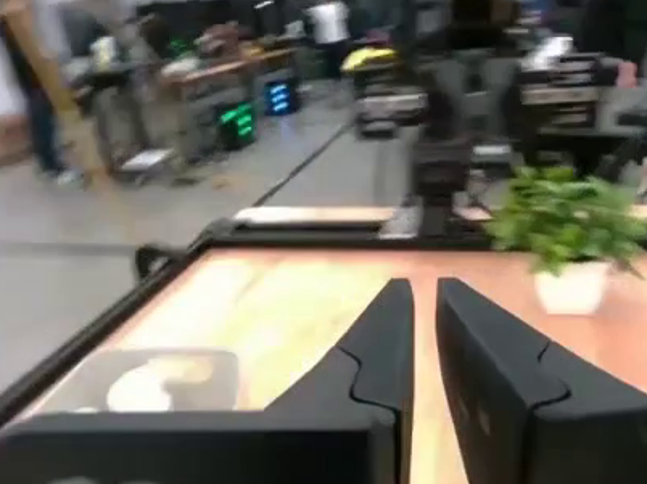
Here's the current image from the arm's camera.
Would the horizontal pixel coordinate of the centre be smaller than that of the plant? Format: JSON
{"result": "yes"}
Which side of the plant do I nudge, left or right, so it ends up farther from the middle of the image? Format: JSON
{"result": "left"}
